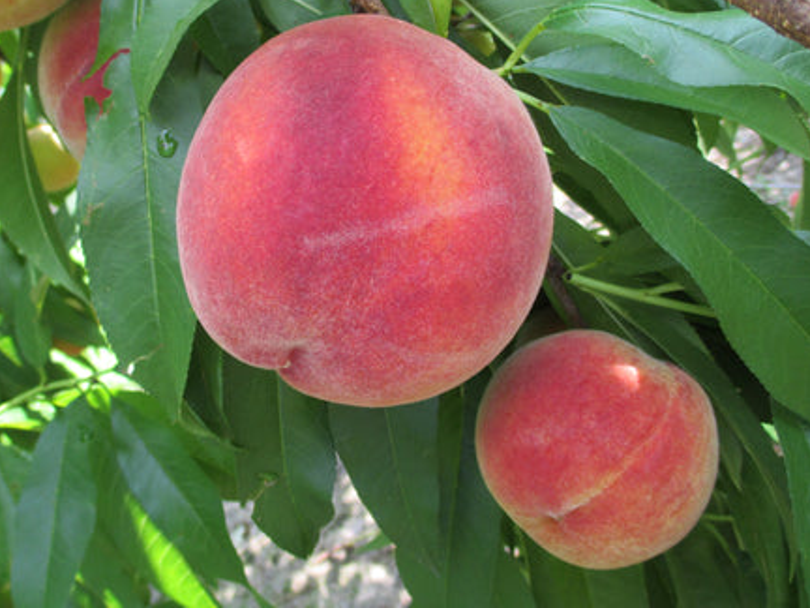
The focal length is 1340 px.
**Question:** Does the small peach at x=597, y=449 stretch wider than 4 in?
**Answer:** no

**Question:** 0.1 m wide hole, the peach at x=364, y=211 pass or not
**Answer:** yes

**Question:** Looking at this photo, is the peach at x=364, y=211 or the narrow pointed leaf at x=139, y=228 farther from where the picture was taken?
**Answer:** the narrow pointed leaf

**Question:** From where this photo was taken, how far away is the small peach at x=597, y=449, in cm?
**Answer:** approximately 32 cm

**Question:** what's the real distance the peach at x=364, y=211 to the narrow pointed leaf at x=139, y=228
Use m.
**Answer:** approximately 0.07 m

